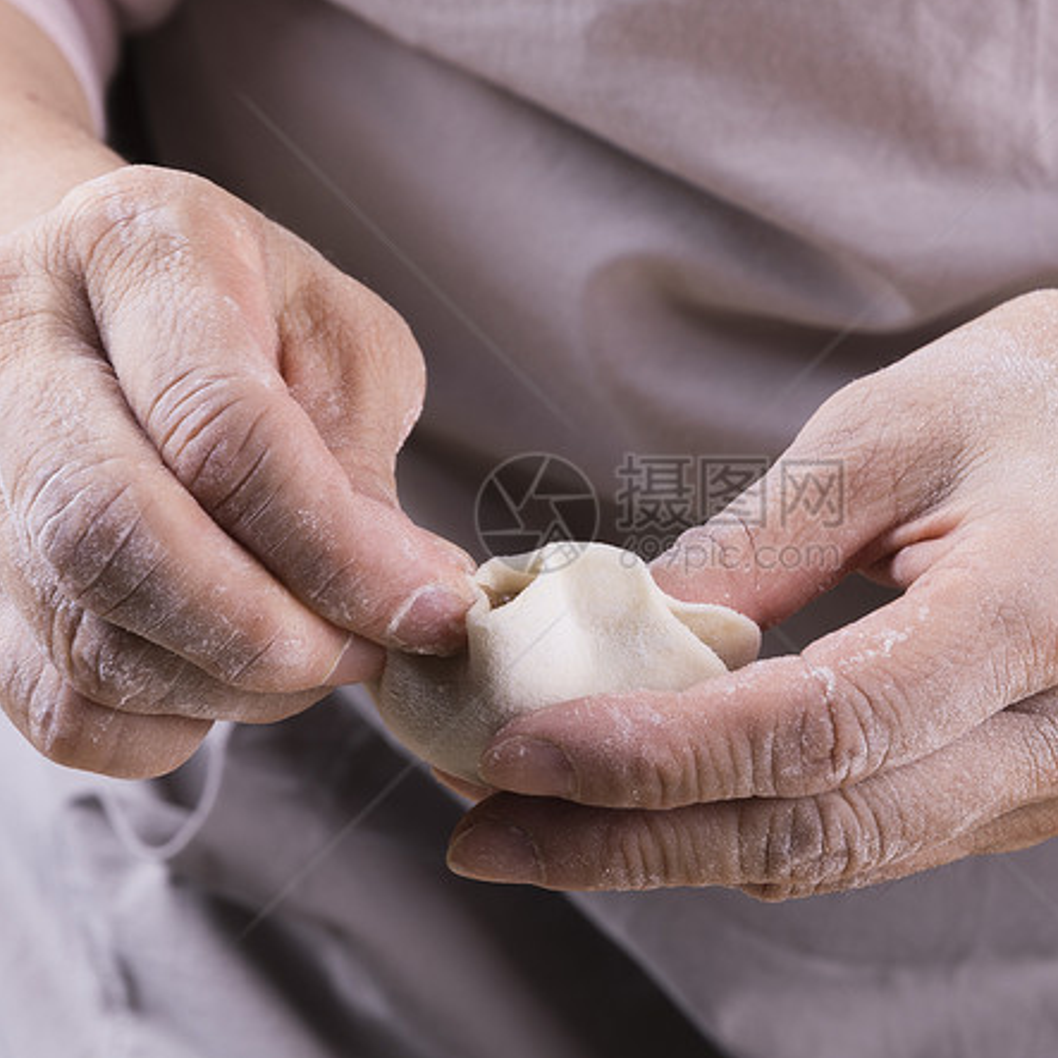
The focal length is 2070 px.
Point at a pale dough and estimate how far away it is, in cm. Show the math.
Position in the image: (552, 648)
Endpoints: (380, 705), (748, 619)
Size in pixels = √((748 − 380)² + (705 − 619)²) = 378 px
Physical size ≈ 6.3 cm
Depth = focal length × physical size ÷ size in pixels = 2070 × 6.3 ÷ 378 = 34.5 cm
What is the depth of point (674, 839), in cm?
33.0
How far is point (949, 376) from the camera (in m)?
0.355
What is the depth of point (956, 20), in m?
0.414
